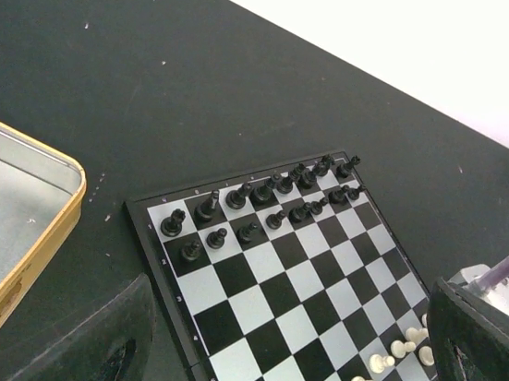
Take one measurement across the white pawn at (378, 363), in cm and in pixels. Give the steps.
True size ≈ 2.2 cm
Endpoints: (369, 363), (393, 363)
Size in the image = 393 - 369 = 24 px
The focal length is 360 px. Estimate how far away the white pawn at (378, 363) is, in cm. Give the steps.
Distance from the camera = focal length * true size / size in the image = 360 * 2.2 / 24 = 33.0 cm
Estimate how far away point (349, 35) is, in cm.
62.3
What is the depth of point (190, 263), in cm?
29.7
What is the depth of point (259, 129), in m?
0.439
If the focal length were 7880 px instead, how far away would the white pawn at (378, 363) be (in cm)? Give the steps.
Distance from the camera = focal length * true size / size in the image = 7880 * 2.2 / 24 = 722.3 cm
